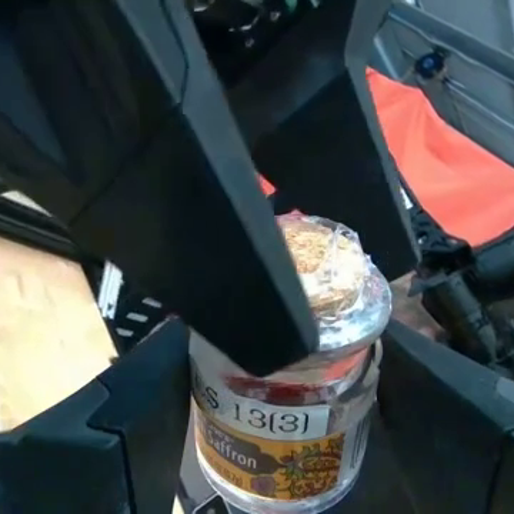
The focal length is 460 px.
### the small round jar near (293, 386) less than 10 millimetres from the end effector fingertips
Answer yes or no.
no

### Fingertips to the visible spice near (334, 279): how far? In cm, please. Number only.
3.3

